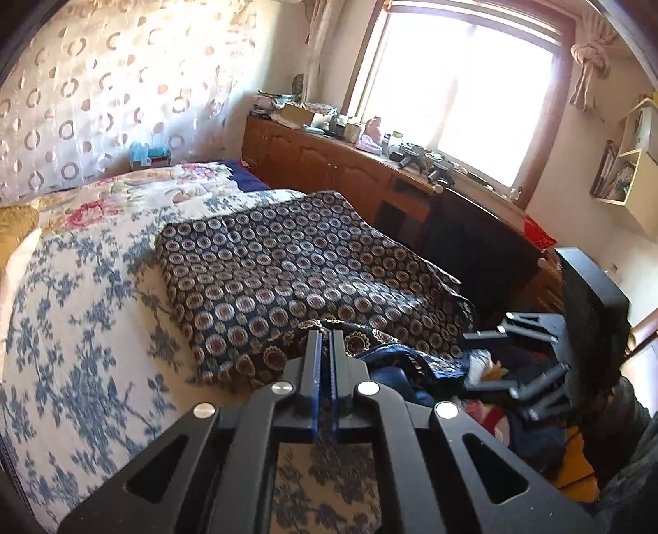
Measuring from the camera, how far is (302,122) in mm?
1546

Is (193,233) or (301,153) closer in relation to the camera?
(193,233)

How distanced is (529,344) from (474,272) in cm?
66.2

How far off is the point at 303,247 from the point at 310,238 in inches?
0.80

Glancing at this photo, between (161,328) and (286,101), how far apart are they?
79.10 inches

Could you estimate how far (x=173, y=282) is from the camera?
0.208 meters

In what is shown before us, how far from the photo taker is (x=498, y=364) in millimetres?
510

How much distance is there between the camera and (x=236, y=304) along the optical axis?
0.207 m

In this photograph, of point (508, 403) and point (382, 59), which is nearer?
point (508, 403)

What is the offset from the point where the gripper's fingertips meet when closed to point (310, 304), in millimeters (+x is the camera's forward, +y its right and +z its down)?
(97, -15, -6)

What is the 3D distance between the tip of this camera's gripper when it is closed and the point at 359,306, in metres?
0.115

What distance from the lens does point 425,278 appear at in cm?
30.4

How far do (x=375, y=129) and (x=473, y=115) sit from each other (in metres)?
0.666

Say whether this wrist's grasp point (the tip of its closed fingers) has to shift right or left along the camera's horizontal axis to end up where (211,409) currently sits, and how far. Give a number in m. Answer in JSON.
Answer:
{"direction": "left", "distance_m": 0.035}

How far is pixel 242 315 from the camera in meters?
0.202

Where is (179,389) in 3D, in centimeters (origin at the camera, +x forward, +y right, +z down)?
(15.8, -11.5, 9.1)

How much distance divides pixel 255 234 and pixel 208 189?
89.6 cm

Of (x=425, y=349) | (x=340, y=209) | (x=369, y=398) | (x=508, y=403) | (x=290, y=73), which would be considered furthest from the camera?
(x=290, y=73)

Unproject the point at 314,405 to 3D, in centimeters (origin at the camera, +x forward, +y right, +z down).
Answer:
(7.1, -0.4, 4.1)

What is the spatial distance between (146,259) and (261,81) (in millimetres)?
2185

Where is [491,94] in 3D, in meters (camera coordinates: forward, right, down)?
(1.031, 1.034, -1.123)

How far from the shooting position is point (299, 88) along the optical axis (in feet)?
5.834

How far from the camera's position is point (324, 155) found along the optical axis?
144.7 centimetres

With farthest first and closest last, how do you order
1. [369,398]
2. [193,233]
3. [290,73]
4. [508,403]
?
[290,73] > [193,233] > [508,403] > [369,398]

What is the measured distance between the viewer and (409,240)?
4.258 ft

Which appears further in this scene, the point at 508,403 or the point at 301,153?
the point at 301,153

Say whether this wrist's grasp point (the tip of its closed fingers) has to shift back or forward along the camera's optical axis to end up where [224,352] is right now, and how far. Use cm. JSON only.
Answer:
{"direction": "forward", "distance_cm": 4.5}
